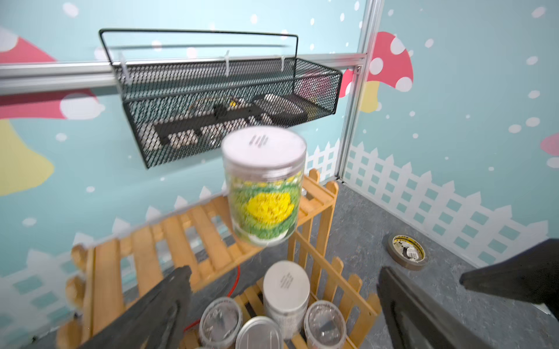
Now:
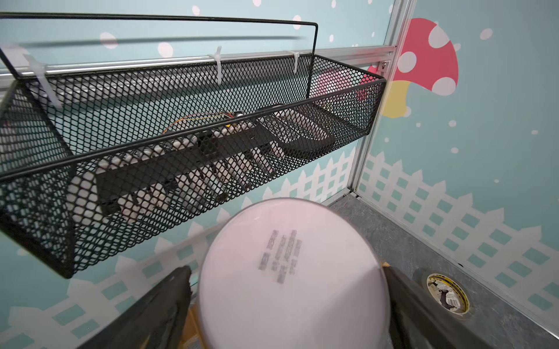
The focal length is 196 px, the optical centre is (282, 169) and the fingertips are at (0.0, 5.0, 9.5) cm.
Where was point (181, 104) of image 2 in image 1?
[201, 90]
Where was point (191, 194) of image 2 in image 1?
[210, 137]
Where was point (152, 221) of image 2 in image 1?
[188, 149]
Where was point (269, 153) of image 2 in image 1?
[261, 120]
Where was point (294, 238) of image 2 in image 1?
[264, 137]
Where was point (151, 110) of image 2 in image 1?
[182, 93]
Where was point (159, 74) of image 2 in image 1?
[189, 67]
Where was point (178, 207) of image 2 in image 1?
[203, 143]
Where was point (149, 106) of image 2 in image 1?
[180, 90]
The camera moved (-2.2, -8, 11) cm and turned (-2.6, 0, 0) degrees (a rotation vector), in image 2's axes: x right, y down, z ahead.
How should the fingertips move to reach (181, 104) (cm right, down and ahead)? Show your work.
Match in image 1: (201, 90)
Lens distortion: small, but non-square pixels can throw off triangulation
Depth ≈ 26.4 cm
Right of the camera ≈ -13.7 cm
Down from the camera ≈ -8.2 cm
From the fingertips = (right, down, depth) - fingertips = (-13.7, -8.2, 26.4) - (0.0, 5.0, 9.5) = (-13.7, -13.2, 16.9) cm
Between the fingers? no
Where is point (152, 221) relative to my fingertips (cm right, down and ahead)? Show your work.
Match in image 1: (188, 149)
Lens distortion: small
Corrected for the turn = (188, 149) rotated by (2.6, 0, 0) degrees = (187, 140)
Shift in y = 140 - 221 = -81 px
Pixels from centre = 140 - 169 = -29 px
Depth = (focal length × move down - pixels from centre × move ahead) / shift = (196 × (-8) - (-29) × 11) / (-81) = (-1568 - (-319)) / (-81) = -1249 / (-81) = 15.4 cm
Right of the camera ≈ -10.2 cm
Down from the camera ≈ 3.9 cm
From the fingertips = (right, down, depth) - fingertips = (-10.2, 3.9, 15.4) - (0.0, 5.0, 9.5) = (-10.2, -1.1, 5.9) cm
Between the fingers? no
